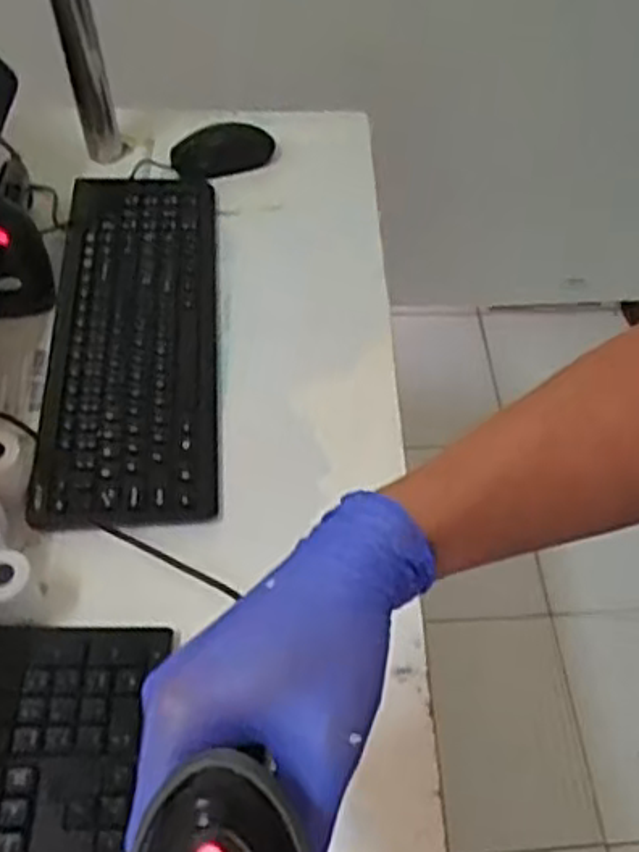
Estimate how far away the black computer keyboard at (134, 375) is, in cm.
77.9
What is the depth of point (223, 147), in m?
0.940
